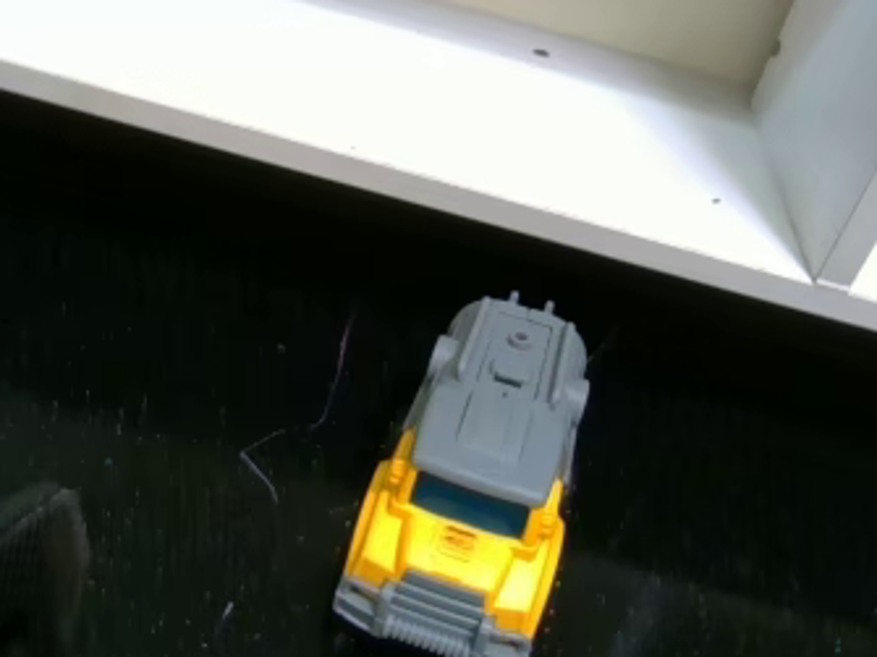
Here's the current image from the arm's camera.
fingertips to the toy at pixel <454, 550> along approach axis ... 99 millimetres
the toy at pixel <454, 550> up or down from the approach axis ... down
